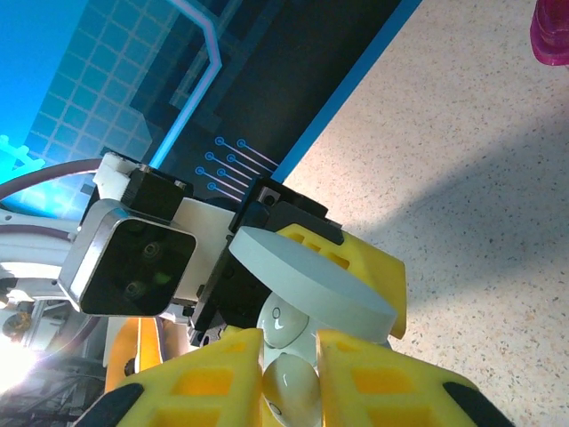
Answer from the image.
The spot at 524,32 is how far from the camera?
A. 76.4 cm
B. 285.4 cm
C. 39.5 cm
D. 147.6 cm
C.
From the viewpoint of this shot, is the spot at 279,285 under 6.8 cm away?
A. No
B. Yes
A.
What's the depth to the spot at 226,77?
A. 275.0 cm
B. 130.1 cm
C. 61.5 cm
C.
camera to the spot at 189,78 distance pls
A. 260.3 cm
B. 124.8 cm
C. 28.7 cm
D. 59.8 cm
D.
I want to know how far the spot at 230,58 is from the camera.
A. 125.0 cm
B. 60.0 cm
B.
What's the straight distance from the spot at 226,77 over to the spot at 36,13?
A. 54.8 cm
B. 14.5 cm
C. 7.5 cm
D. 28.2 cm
D.
